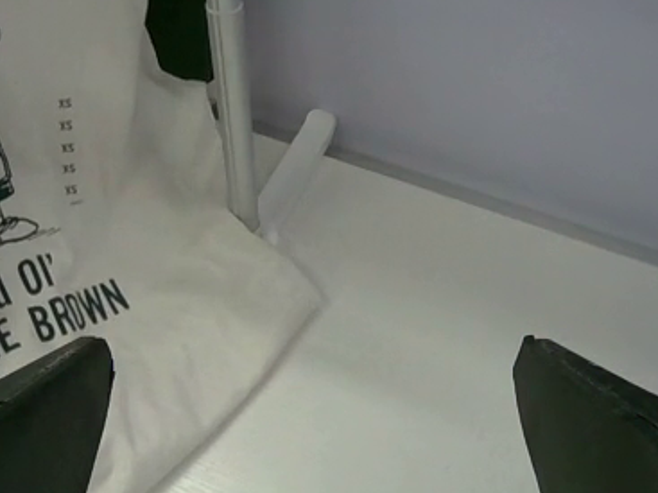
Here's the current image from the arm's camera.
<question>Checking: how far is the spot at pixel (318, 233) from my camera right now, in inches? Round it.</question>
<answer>Roughly 26 inches.</answer>
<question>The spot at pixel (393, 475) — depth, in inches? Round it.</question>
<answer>21 inches from the camera.</answer>
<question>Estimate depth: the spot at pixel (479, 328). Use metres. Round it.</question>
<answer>That's 0.62 metres.</answer>
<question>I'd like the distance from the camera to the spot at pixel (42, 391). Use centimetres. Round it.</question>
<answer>Its depth is about 11 centimetres.</answer>
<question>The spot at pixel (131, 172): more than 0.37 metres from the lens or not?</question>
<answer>yes</answer>
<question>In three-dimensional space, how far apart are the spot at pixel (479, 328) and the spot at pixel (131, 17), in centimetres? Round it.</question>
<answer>Around 38 centimetres.</answer>
